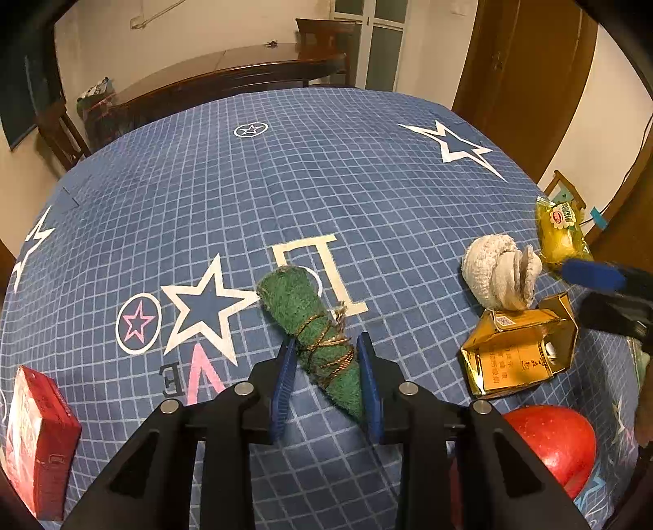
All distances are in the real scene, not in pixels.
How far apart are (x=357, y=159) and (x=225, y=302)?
0.591 feet

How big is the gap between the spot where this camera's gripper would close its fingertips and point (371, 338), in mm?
24

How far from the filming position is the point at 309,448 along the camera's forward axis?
9.9 cm

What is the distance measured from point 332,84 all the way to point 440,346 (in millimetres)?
1951

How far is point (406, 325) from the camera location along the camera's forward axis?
0.136 m

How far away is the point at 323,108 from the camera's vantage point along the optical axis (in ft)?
0.959

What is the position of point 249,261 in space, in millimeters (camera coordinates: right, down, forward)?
(-49, -10, 152)

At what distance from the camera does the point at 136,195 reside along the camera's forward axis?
0.608ft

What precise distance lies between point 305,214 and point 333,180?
4.9 cm

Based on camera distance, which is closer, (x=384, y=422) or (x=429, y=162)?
(x=384, y=422)

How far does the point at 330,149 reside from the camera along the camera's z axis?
23.0 centimetres

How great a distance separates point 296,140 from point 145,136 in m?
0.240

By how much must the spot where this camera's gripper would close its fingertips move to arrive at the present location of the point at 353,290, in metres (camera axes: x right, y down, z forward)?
(0.016, -0.028, 0.016)

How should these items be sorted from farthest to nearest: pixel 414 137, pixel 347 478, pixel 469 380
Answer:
pixel 414 137 → pixel 469 380 → pixel 347 478

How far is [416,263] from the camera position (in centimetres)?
16.0

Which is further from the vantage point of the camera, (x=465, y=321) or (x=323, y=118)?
(x=323, y=118)

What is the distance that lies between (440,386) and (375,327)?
0.166 feet

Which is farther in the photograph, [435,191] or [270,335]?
[435,191]

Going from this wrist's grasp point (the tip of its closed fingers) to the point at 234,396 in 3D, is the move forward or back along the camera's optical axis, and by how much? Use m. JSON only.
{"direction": "back", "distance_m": 0.060}

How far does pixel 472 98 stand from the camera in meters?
1.241

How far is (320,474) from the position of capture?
0.299 ft

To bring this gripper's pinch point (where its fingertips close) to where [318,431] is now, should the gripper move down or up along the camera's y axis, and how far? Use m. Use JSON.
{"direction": "down", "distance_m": 0.040}

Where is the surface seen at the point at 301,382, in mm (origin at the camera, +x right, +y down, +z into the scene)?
(-13, 52, 116)

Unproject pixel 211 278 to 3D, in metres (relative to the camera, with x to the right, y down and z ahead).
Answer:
(-0.072, 0.000, 0.144)

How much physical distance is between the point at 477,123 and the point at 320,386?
214.9 cm

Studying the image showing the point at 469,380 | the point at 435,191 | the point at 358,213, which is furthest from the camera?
the point at 435,191

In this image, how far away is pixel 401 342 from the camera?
0.429 ft
